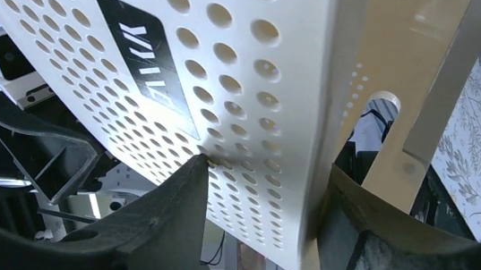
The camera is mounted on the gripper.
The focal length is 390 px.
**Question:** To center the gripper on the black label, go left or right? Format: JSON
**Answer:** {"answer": "left"}

